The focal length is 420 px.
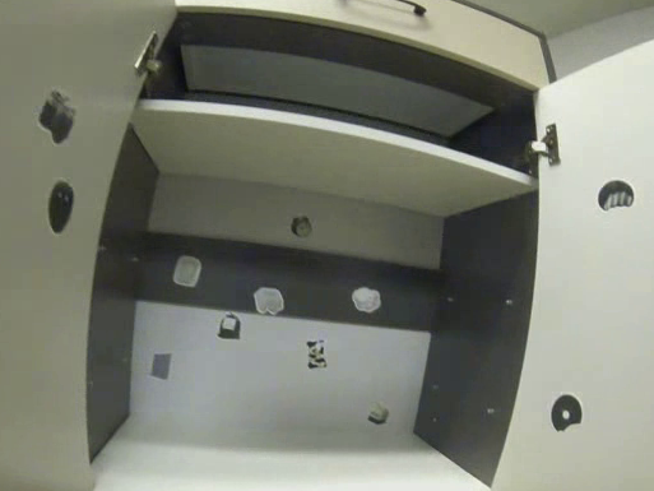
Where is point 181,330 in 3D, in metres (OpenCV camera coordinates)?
(-0.222, 0.142, 0.580)

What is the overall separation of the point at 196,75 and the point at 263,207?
274 mm

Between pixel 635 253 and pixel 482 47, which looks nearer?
pixel 635 253

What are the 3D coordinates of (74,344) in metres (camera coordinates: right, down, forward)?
(-0.203, 0.081, 0.273)

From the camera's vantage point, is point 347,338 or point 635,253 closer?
point 635,253

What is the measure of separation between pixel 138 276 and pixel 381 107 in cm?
49.0

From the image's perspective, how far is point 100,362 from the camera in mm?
377

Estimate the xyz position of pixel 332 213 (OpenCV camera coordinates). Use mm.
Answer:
(8, -60, 663)

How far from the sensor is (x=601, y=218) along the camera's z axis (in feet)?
1.138

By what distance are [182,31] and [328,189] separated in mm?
349

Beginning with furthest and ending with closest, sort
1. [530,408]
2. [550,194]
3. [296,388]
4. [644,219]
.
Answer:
[296,388] → [550,194] → [530,408] → [644,219]

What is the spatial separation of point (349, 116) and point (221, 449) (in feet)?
2.064

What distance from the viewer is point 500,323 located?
48.4 centimetres

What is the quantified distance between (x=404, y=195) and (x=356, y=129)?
0.687ft

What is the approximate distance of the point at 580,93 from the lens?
1.294 feet

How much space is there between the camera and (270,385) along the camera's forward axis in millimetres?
590

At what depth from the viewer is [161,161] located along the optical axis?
1.800ft

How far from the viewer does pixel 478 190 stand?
1.752 ft

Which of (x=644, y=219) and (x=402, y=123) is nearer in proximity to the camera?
(x=644, y=219)

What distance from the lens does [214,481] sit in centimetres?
35.2

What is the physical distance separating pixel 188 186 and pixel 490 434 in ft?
1.959

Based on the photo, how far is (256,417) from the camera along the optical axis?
0.574 meters

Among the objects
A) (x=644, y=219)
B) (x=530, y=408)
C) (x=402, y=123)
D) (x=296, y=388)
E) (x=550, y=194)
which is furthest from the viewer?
(x=402, y=123)
